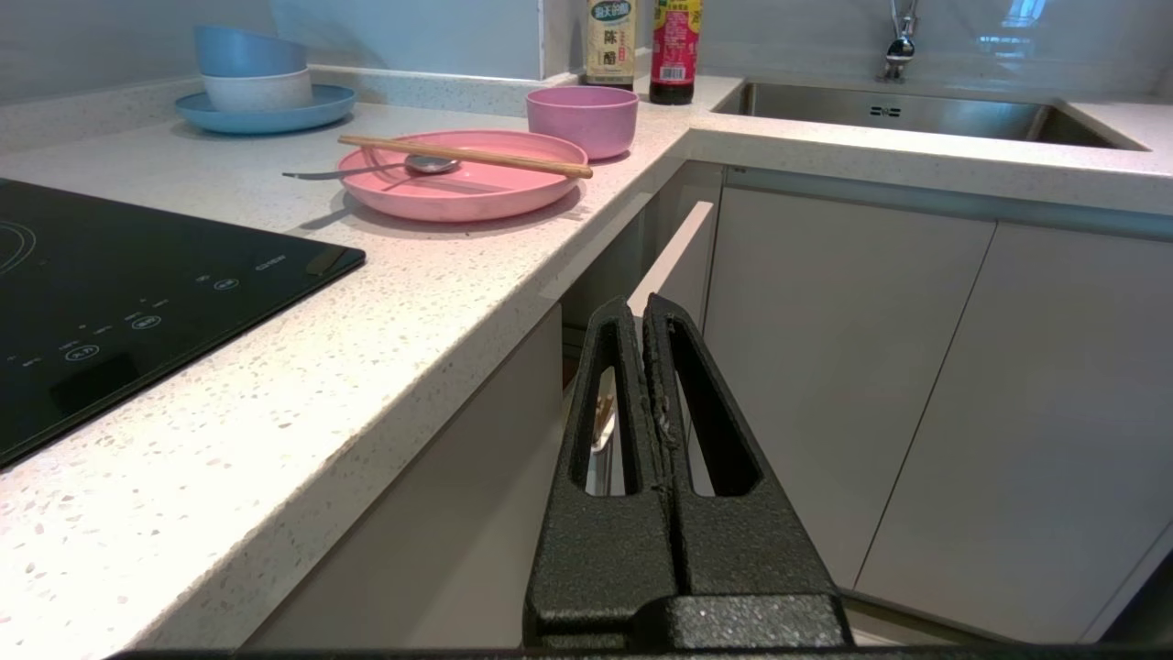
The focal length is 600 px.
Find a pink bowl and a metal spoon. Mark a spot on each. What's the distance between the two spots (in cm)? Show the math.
Pink bowl: pixel (584, 115), depth: about 55.0 cm
Metal spoon: pixel (422, 163), depth: about 51.2 cm
Gap in the image plane: about 15.0 cm
Depth gap = 55.0 - 51.2 = 3.8 cm
Distance = sqrt(gap in the image plane^2 + depth gap^2) = sqrt(15.0^2 + 3.8^2) = 15.5 cm
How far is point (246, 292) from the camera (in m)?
0.325
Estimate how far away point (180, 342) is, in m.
0.282
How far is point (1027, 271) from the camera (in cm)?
69.0
